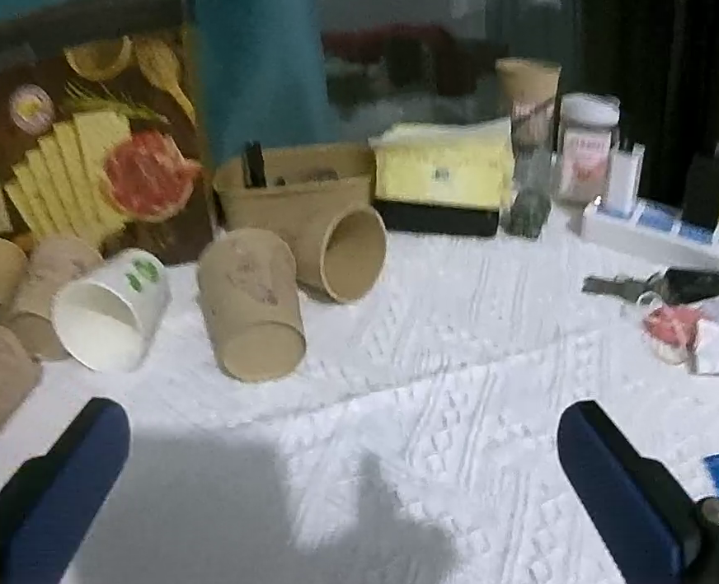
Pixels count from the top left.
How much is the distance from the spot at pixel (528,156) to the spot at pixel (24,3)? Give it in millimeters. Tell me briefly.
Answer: About 579 mm apart.
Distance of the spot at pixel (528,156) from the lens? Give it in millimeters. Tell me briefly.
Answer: Around 518 mm.
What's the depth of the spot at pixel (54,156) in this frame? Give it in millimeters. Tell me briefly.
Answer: Its depth is about 371 mm.
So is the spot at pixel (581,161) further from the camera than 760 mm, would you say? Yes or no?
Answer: No
